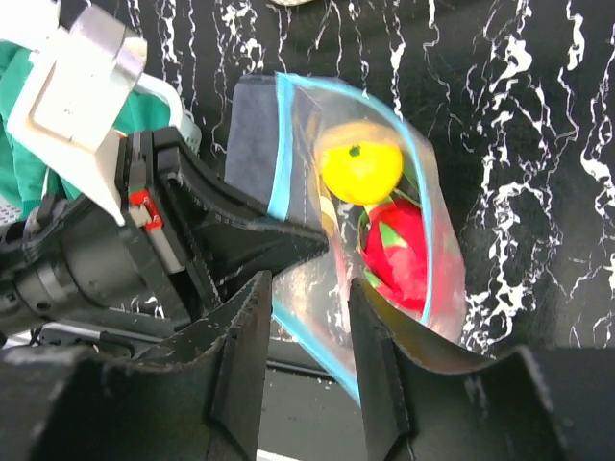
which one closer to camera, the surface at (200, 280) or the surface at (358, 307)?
The surface at (358, 307).

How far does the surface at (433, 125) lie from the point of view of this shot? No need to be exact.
42 centimetres.

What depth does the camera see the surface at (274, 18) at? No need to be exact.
48 centimetres.

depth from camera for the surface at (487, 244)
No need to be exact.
41 centimetres.

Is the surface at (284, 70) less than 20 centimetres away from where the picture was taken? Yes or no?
No.

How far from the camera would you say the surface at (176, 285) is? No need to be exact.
19 centimetres.

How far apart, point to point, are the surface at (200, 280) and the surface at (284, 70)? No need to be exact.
36 centimetres.

